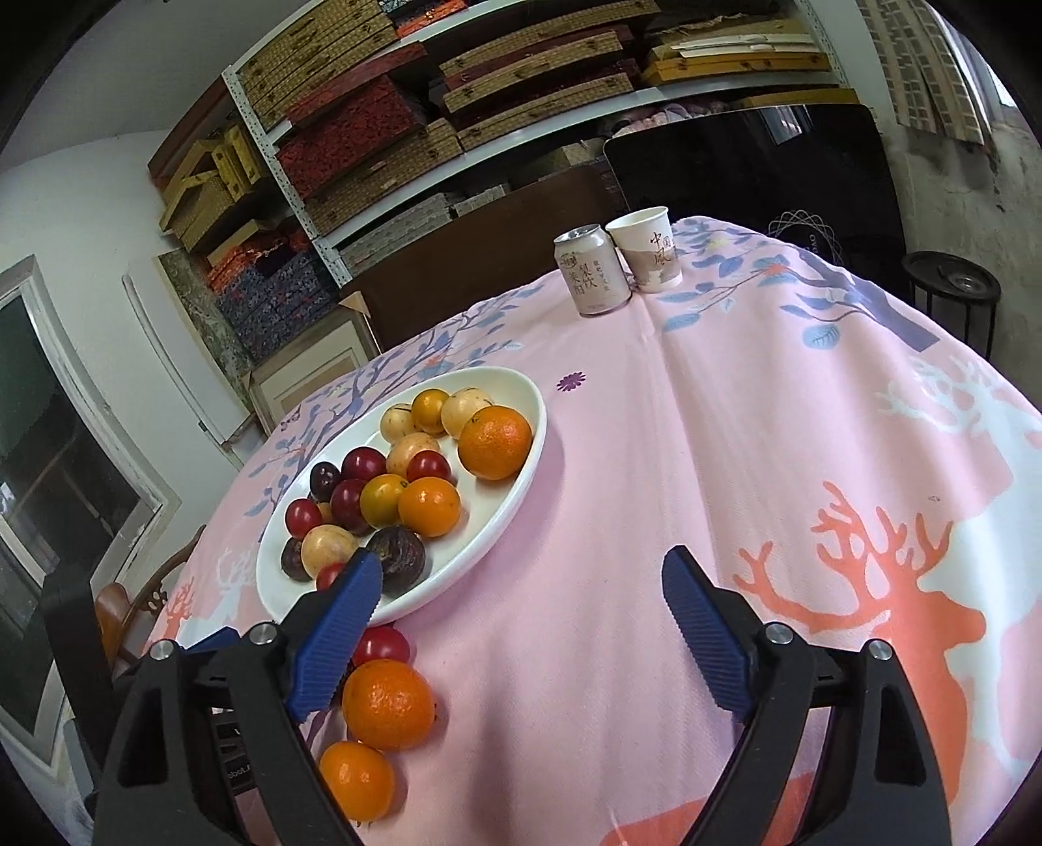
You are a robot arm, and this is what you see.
Input: What's the grasp width for the small orange at pixel (428, 506)?
[A] 0.059 meters
[B] 0.037 meters
Output: B
Input: Which is the far one, the paper cup or the small orange at pixel (428, 506)?
[A] the small orange
[B] the paper cup
Output: B
Input: For this image, determine the depth of the white plate.
[A] 0.043 meters
[B] 0.020 meters
[C] 0.090 meters
[D] 0.189 meters
Output: D
